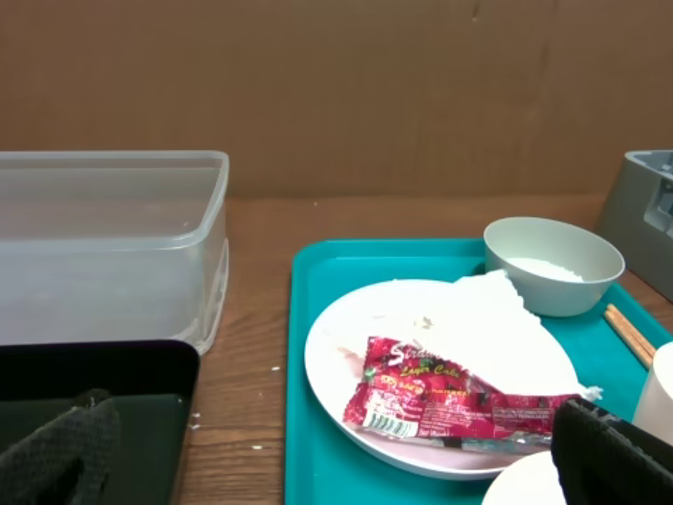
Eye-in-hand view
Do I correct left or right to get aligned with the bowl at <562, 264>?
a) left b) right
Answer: b
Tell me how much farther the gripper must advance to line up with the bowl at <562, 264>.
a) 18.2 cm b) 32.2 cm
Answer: b
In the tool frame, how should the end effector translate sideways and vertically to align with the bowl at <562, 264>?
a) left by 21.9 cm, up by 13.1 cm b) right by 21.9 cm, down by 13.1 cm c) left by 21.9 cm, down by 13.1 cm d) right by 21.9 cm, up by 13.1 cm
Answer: b
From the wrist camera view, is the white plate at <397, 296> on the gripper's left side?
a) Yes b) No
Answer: b
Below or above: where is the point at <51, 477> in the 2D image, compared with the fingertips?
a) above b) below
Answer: b
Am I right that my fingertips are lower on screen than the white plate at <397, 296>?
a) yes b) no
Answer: a
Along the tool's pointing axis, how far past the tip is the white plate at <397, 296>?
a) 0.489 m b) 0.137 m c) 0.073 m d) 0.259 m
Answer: d
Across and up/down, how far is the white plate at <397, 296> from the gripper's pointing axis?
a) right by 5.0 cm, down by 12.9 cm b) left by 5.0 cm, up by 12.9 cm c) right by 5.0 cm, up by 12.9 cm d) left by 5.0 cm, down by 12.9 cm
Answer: a
